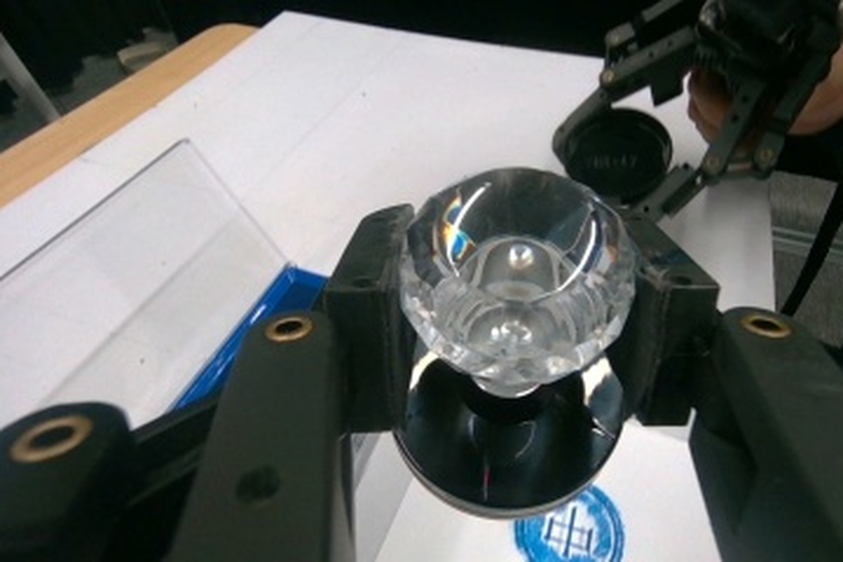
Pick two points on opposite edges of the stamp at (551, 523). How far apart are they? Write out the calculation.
True span ≈ 4.5 cm
Endpoints: (513, 523), (621, 523)
Apparent span = 621 - 513 = 108 px
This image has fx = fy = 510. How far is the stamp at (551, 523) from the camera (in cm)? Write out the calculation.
Depth = focal length * true span / apparent span = 510 * 4.5 / 108 = 21.2 cm
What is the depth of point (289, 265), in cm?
28.8
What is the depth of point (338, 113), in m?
0.424
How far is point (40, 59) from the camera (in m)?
1.617
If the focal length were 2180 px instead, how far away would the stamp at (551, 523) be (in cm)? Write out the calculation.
Depth = focal length * true span / apparent span = 2180 * 4.5 / 108 = 90.8 cm
